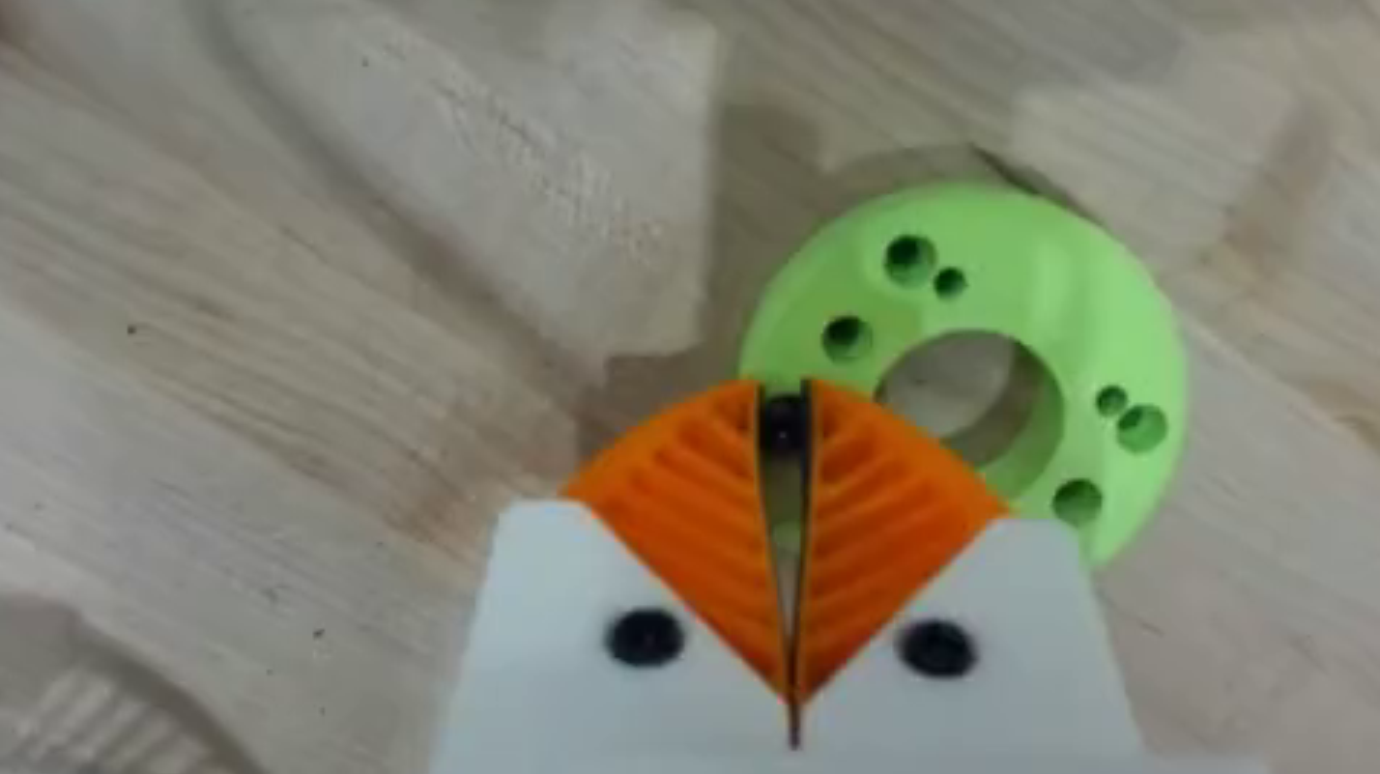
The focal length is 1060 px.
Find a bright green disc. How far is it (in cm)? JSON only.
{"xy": [1103, 340], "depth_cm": 20.0}
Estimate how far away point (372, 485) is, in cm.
22.5
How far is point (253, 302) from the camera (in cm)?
21.2
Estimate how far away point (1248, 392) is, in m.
0.227
